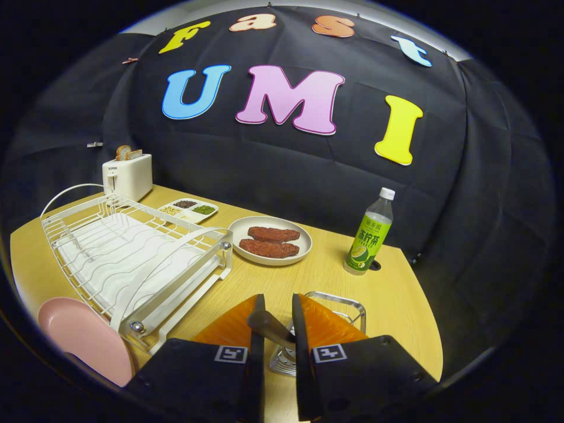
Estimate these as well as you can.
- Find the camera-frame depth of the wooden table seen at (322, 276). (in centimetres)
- 36.0 centimetres or so.
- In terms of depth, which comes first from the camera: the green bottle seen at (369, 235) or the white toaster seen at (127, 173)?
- Pretty sure it's the green bottle.
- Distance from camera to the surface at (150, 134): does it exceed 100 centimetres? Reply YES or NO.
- NO
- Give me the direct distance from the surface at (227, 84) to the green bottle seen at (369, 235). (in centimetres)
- My estimate is 72.7 centimetres.
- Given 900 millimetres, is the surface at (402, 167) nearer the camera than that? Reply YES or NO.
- YES
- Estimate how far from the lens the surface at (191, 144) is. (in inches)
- I'd say 25.1 inches.
